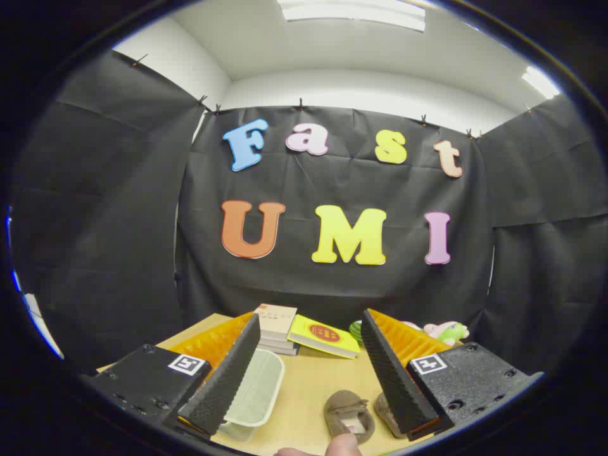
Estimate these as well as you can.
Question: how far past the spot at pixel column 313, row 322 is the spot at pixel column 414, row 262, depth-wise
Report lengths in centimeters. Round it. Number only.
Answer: 17

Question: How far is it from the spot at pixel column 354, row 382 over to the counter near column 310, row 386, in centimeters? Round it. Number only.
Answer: 13

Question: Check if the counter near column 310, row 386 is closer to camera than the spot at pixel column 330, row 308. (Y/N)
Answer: Y

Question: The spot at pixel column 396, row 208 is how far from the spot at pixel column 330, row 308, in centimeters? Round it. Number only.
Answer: 65

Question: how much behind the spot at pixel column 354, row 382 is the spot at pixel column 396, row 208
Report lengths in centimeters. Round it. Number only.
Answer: 53

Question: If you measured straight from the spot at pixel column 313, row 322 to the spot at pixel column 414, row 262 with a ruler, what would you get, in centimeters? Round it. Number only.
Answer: 58

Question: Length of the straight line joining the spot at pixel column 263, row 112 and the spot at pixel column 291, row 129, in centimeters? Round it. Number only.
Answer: 27

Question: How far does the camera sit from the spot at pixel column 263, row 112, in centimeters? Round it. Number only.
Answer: 109

